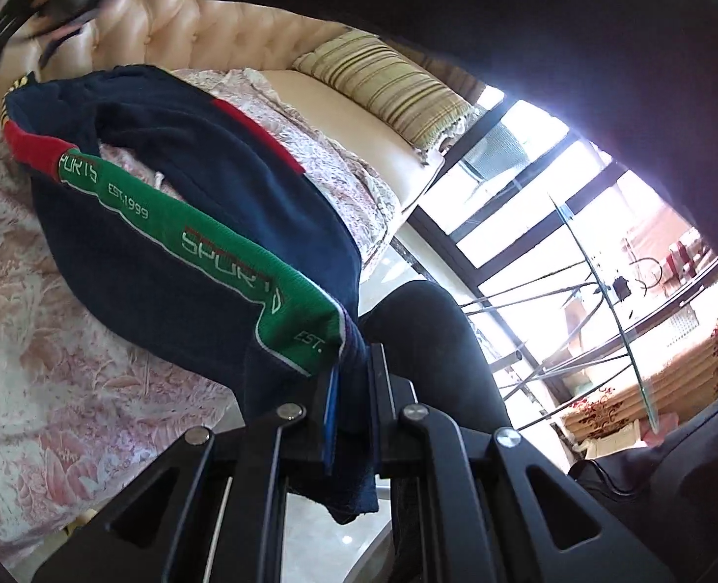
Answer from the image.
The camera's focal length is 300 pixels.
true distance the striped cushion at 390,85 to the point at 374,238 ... 0.597 metres
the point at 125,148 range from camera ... 0.250 metres
